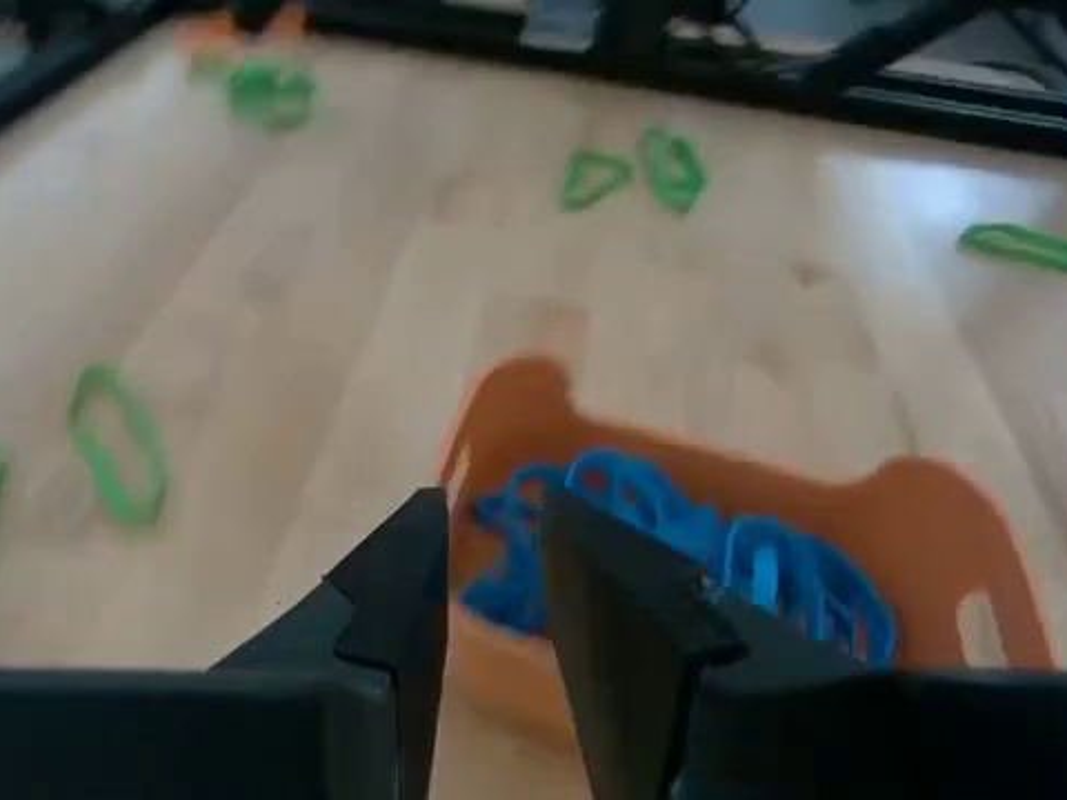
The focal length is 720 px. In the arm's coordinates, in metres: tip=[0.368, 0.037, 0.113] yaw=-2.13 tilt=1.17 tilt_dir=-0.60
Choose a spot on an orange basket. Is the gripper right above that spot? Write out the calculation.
Orange basket: pixel (914, 523)
Where the gripper would land: below the picture
Error right in the picture ≈ 0.146 m
Error up in the picture ≈ 0.067 m
Picture right, in the arm's axes = (cos(yaw), sin(yaw)) = (cos(-2.13), sin(-2.13)) = (-0.531, -0.848)
Picture up, in the arm's axes = (-sin(yaw), cos(yaw)) = (0.848, -0.531)
Move = error right · picture right + error up · picture up = 0.146 · (-0.531, -0.848) + 0.067 · (0.848, -0.531) = (-0.021, -0.159) m
Goal = tip + move = (0.368, 0.037) + (-0.021, -0.159) = (0.347, -0.122) m
Length of the move = √((-0.021)² + (-0.159)²) = 0.160 m
Lined up (within 0.02 m)? 0.160 ≥ 0.02, so no
